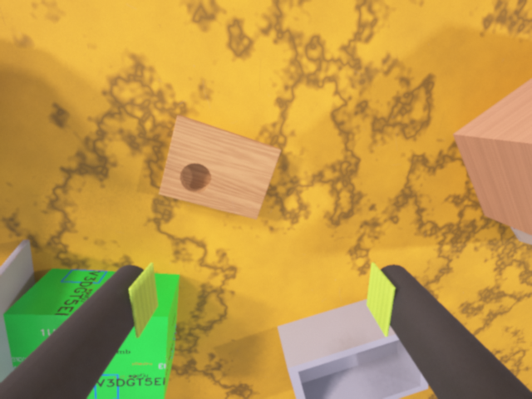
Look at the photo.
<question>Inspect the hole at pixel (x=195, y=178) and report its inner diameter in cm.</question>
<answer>2.4 cm.</answer>
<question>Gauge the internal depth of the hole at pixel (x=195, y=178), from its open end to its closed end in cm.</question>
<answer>1.1 cm.</answer>
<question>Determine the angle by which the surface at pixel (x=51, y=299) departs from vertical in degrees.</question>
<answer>0 degrees.</answer>
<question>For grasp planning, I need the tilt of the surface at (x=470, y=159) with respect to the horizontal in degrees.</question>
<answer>90 degrees.</answer>
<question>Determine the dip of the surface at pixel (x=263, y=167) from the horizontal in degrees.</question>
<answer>0 degrees.</answer>
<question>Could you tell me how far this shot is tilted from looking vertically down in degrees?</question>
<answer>21 degrees.</answer>
